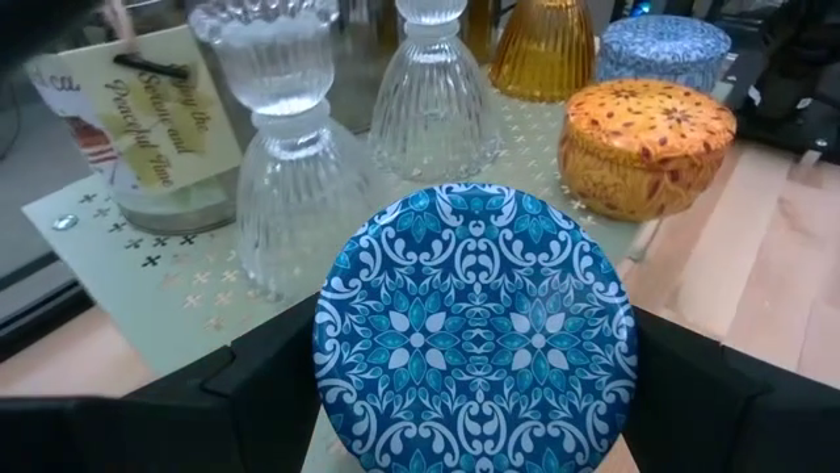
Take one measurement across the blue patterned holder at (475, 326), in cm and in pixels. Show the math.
Physical span ~ 6.2 cm
Edge pixels: (314, 328), (637, 328)
Apparent span = 637 - 314 = 323 px
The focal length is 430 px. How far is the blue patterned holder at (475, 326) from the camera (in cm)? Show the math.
Depth = focal length * physical span / apparent span = 430 * 6.2 / 323 = 8.3 cm
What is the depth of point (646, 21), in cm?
23.1
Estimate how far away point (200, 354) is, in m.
0.144
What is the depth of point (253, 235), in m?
0.148
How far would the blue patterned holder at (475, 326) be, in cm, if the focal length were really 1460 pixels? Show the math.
Depth = focal length * physical span / apparent span = 1460 * 6.2 / 323 = 28.0 cm
